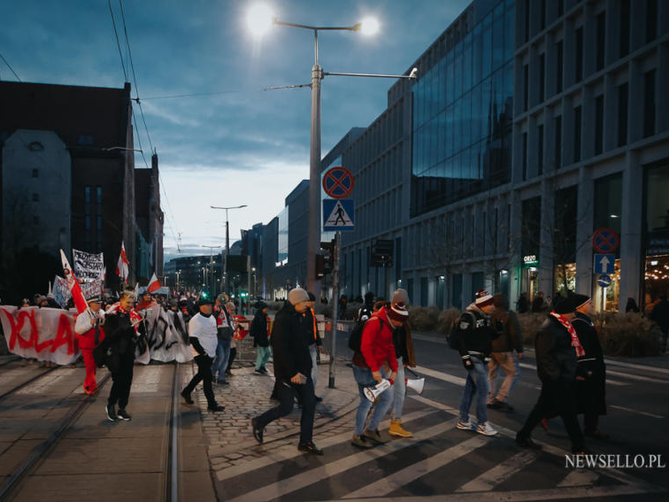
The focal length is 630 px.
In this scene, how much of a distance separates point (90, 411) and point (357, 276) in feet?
190

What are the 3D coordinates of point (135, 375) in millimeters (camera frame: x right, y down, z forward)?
(-4370, 2745, 13762)

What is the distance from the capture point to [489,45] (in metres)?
38.5

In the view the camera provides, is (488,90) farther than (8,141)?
No

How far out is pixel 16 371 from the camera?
46.8 feet

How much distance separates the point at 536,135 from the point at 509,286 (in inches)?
328

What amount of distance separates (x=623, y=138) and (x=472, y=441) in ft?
77.1

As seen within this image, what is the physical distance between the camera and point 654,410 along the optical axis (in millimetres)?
9293

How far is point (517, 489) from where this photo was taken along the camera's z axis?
215 inches

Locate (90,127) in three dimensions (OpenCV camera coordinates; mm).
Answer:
(-30904, -15589, 79217)

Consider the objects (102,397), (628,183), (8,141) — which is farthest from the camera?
(8,141)

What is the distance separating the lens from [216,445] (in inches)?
278

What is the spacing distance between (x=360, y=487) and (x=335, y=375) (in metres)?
8.23

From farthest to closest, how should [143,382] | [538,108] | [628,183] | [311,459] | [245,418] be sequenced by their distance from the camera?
[538,108]
[628,183]
[143,382]
[245,418]
[311,459]

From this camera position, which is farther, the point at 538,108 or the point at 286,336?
the point at 538,108

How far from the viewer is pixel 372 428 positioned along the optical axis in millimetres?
7129

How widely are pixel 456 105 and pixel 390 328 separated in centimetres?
3862

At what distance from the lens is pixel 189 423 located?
8.27m

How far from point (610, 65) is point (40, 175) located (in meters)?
61.6

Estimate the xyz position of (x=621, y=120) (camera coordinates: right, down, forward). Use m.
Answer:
(12.36, -5.60, 27.26)

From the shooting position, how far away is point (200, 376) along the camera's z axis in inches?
366

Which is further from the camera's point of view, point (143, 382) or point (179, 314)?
point (179, 314)

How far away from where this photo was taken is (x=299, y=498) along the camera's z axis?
5.20 metres
